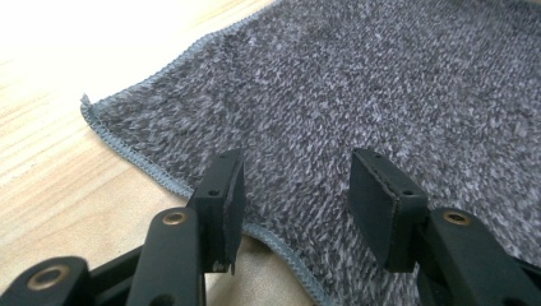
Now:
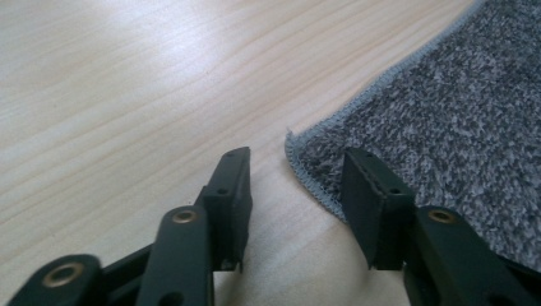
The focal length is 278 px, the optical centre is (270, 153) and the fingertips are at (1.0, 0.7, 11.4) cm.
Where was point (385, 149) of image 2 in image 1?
[187, 102]
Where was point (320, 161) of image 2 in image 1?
[122, 118]
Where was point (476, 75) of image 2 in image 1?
[285, 38]
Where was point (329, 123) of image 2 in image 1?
[138, 86]
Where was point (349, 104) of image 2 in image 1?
[162, 69]
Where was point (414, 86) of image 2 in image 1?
[223, 47]
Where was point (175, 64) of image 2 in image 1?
out of view
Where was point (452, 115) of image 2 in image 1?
[256, 69]
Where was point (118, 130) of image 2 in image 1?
out of view
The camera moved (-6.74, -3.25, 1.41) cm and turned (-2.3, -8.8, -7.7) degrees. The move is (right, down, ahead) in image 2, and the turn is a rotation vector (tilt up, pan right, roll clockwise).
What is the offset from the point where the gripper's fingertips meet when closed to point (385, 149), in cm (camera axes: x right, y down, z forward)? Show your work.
Match in image 1: (187, 102)
Lens distortion: small
With the camera's turn undone = (187, 102) rotated by (2.3, 8.8, 7.7) degrees = (239, 85)
Disparity in x = 239 - 385 = -146 px
Pixels from centre = 239 - 270 = -31 px
Depth = (focal length · move right - pixels from centre · move ahead) / disparity = (278 · (-6.74) - (-31) · 1.41) / (-146) = (-1873.72 - (-43.71)) / (-146) = -1830.01 / (-146) = 12.5 cm
Right of the camera = (x - centre x) · depth / focal length = (385 - 270) · 12.5 / 278 = 5.2 cm
Down from the camera = (y - centre y) · depth / focal length = (149 - 153) · 12.5 / 278 = -0.2 cm
From the fingertips = (right, down, depth) - fingertips = (5.2, -0.2, 12.5) - (1.0, 0.7, 11.4) = (4.2, -0.9, 1.1) cm
If I closed now, would that point be between the fingertips? maybe
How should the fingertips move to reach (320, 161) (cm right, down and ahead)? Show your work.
Match in image 1: (122, 118)
Lens distortion: small
With the camera's turn undone = (122, 118) rotated by (2.3, 8.8, 7.7) degrees = (178, 94)
Disparity in x = 178 - 320 = -142 px
Pixels from centre = 178 - 270 = -92 px
Depth = (focal length · move right - pixels from centre · move ahead) / disparity = (278 · (-6.74) - (-92) · 1.41) / (-142) = (-1873.72 - (-129.72)) / (-142) = -1744 / (-142) = 12.3 cm
Right of the camera = (x - centre x) · depth / focal length = (320 - 270) · 12.3 / 278 = 2.2 cm
Down from the camera = (y - centre y) · depth / focal length = (161 - 153) · 12.3 / 278 = 0.4 cm
From the fingertips = (right, down, depth) - fingertips = (2.2, 0.4, 12.3) - (1.0, 0.7, 11.4) = (1.2, -0.3, 0.9) cm
If I closed now, would that point be between the fingertips? maybe
